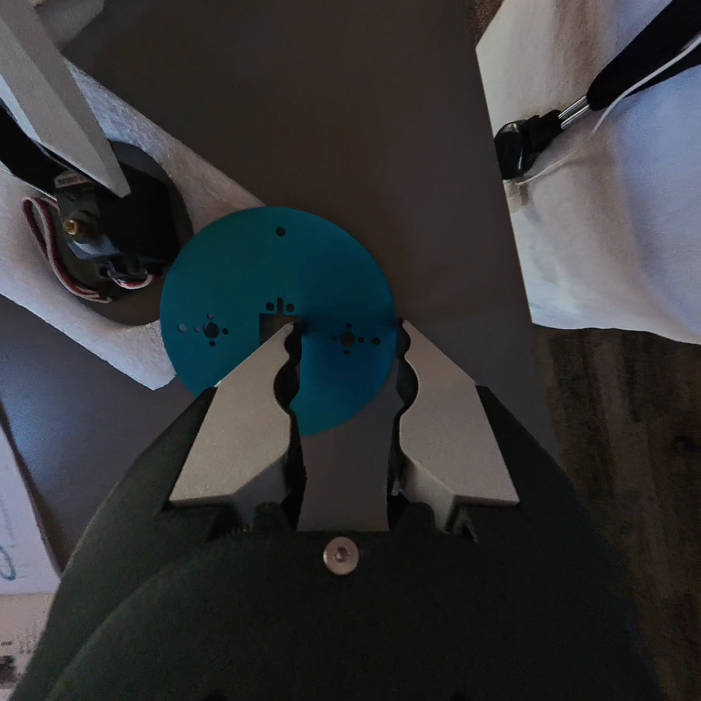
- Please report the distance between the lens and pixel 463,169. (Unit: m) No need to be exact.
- ~0.14 metres.
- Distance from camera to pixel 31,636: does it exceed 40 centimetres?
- No.
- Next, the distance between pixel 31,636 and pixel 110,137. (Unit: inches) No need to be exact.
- ~14 inches.
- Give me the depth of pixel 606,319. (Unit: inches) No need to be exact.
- ~8 inches.
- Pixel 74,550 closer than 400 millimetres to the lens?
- Yes.
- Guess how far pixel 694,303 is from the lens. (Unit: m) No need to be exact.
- ~0.14 metres.
